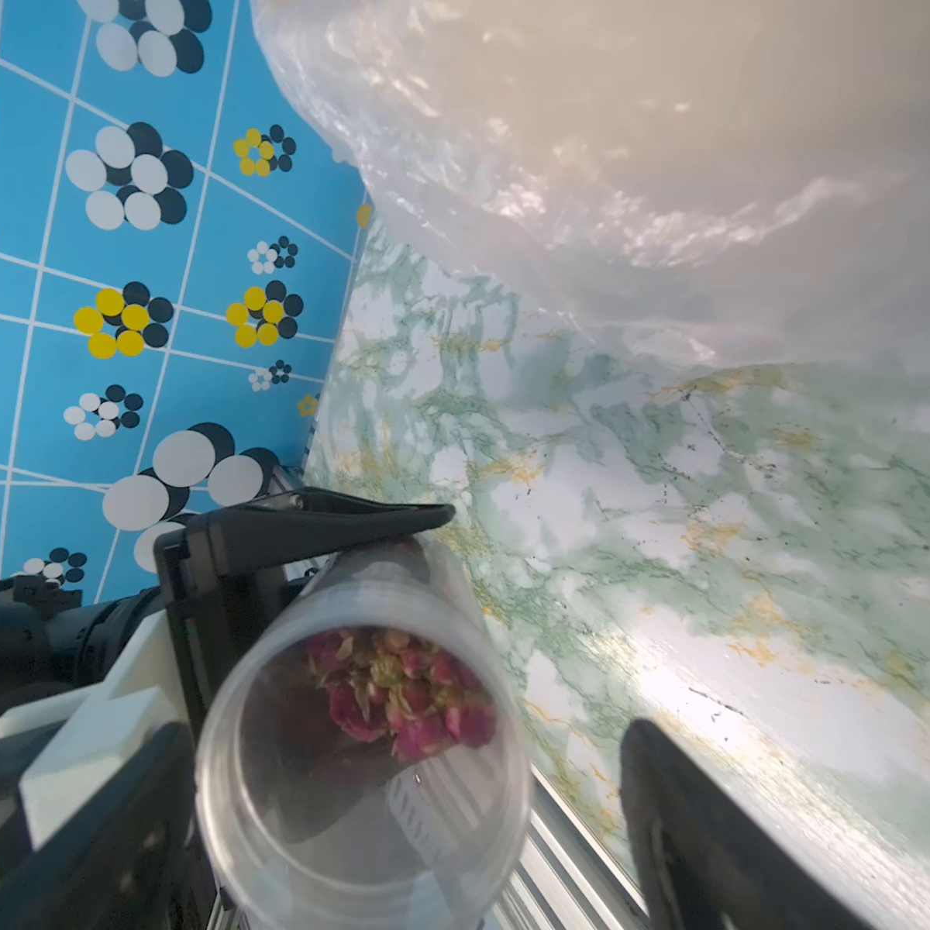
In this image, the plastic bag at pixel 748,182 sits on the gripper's right.
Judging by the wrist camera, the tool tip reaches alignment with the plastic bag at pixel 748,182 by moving up.
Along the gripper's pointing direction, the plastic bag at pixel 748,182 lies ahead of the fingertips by 3.4 centimeters.
